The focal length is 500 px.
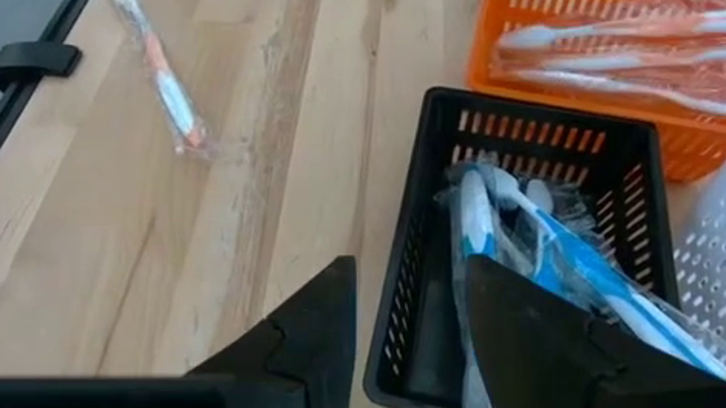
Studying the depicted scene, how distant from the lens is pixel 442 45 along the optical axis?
0.346 metres

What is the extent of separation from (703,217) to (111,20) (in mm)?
397

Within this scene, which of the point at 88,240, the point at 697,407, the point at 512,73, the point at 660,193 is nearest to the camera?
the point at 697,407

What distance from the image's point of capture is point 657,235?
8.15 inches

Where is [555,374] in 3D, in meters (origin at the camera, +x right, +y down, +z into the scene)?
(0.025, 0.023, 0.067)

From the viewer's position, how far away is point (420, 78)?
331 mm

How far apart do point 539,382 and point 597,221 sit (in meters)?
0.213

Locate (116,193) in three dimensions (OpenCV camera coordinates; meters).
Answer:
(-0.143, -0.006, 0.287)

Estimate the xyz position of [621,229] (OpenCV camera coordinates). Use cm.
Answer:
(12.2, 1.2, 23.5)

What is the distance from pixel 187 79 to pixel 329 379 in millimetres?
307

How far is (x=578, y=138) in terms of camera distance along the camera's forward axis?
0.251 meters

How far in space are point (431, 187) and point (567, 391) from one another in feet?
0.639

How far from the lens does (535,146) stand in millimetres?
260

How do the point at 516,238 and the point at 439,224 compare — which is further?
the point at 439,224

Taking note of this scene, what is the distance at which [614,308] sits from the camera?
191 mm

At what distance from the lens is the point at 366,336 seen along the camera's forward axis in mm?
241

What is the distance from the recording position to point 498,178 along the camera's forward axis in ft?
0.848

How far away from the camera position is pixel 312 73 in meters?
0.334

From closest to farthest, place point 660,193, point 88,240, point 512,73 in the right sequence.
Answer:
1. point 660,193
2. point 88,240
3. point 512,73

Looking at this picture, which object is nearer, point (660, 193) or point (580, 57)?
point (660, 193)

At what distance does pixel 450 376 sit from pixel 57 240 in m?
0.219

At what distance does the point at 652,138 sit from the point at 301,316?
0.219 m

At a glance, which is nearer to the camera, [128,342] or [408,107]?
[128,342]
